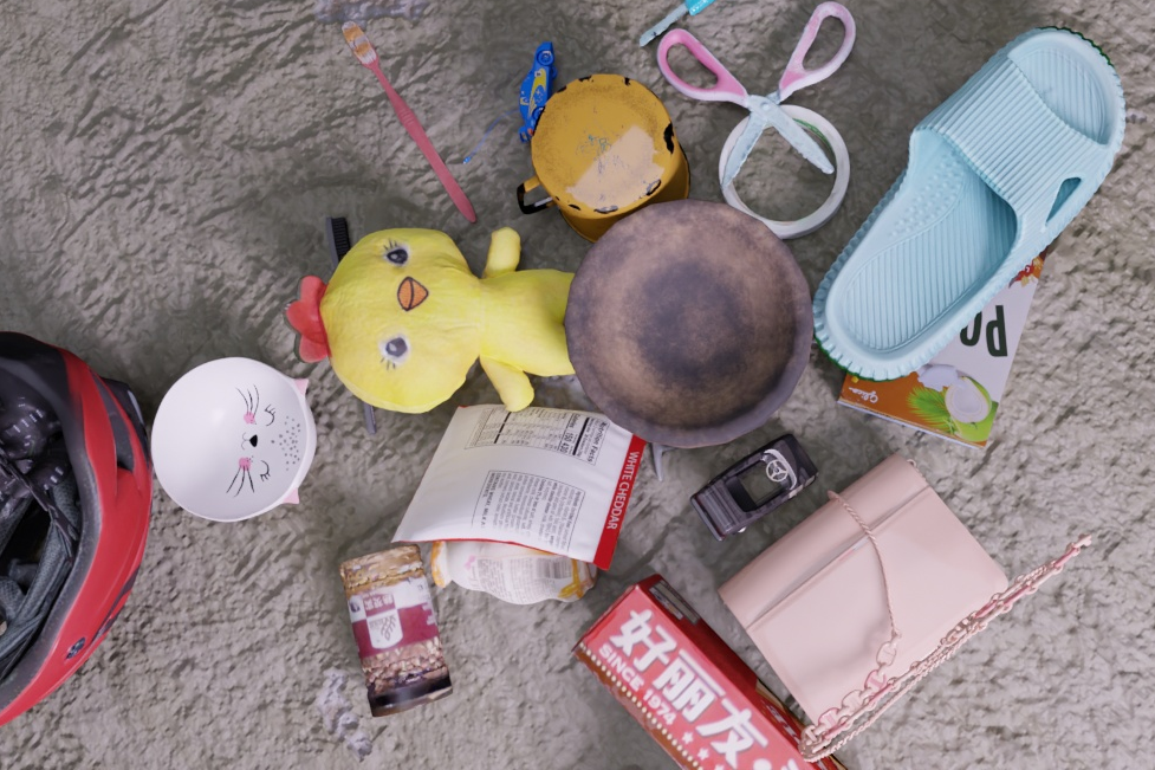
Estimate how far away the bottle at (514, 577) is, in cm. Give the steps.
Edge pixels: (430, 553), (591, 587)
True size ≈ 11.2 cm
Apparent size = √((591 − 430)² + (587 − 553)²) = 165 px
Focal length ≈ 1080 px
Distance = focal length × true size / apparent size = 1080 × 11.2 / 165 = 73.3 cm
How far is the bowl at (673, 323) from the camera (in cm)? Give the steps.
Edge pixels: (687, 198), (687, 449)
True size ≈ 16.8 cm
Apparent size = 449 − 198 = 251 px
Distance = focal length × true size / apparent size = 1080 × 16.8 / 251 = 72.3 cm
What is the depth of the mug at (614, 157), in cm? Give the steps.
Edge pixels: (516, 190), (690, 190)
True size ≈ 12.1 cm
Apparent size = 690 − 516 = 174 px
Distance = focal length × true size / apparent size = 1080 × 12.1 / 174 = 75.1 cm
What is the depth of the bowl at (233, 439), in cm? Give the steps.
Edge pixels: (150, 439), (316, 439)
True size ≈ 11.8 cm
Apparent size = 316 − 150 = 166 px
Distance = focal length × true size / apparent size = 1080 × 11.8 / 166 = 76.8 cm
